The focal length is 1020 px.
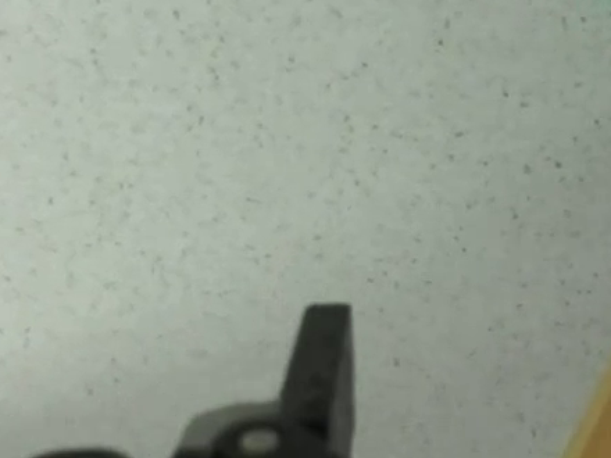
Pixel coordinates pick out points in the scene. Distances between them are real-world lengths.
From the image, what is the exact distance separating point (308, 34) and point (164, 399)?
17.5 cm

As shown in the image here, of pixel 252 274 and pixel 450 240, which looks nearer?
pixel 450 240

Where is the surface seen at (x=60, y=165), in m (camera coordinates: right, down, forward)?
(-0.082, -0.022, 0.357)

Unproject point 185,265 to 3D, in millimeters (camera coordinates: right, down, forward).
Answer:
(-42, 13, 369)

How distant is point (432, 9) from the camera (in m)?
0.290

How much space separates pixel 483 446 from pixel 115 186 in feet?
0.550

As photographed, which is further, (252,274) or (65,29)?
(252,274)

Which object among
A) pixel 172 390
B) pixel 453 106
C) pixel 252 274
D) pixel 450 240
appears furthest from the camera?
pixel 172 390

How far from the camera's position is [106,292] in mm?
386

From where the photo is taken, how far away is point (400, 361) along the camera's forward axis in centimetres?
37.1

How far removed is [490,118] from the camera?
0.306 meters

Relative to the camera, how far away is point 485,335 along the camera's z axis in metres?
0.355

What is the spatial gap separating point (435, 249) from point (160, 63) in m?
0.107

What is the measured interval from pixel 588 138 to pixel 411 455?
0.159 metres

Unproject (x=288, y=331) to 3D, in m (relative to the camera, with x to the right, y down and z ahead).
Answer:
(-0.006, 0.037, 0.375)

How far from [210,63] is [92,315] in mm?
123

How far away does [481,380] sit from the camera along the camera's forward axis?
1.206 ft

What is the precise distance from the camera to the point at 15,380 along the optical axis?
42.7cm

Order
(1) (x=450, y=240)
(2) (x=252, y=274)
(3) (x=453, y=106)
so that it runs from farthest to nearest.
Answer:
(2) (x=252, y=274)
(1) (x=450, y=240)
(3) (x=453, y=106)

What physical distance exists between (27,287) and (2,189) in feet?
0.142

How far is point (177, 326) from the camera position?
1.271 ft

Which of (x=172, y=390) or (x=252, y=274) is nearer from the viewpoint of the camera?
(x=252, y=274)

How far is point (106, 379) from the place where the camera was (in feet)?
1.359
